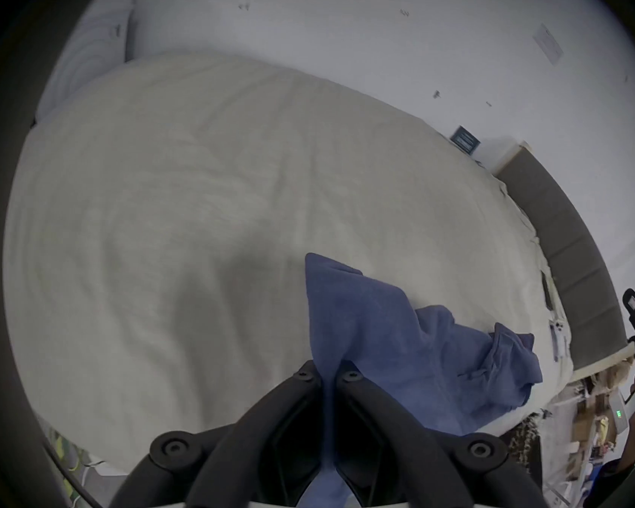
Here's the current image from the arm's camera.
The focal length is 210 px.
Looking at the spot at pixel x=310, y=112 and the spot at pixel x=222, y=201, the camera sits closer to the spot at pixel x=222, y=201.
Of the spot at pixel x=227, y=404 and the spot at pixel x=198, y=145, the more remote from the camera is the spot at pixel x=198, y=145.
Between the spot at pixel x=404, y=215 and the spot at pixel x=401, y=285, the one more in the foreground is the spot at pixel x=401, y=285.
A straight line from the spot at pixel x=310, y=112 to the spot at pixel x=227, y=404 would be 51cm long.
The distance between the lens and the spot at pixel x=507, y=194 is 77cm.
